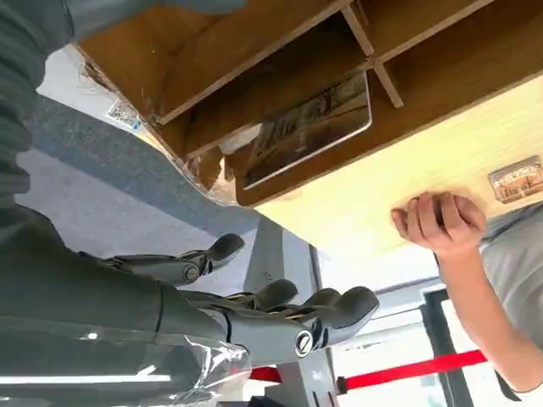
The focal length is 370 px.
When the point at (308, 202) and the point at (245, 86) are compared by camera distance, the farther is the point at (308, 202).
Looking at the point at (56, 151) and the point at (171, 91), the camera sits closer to the point at (171, 91).
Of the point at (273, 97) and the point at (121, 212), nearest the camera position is the point at (273, 97).
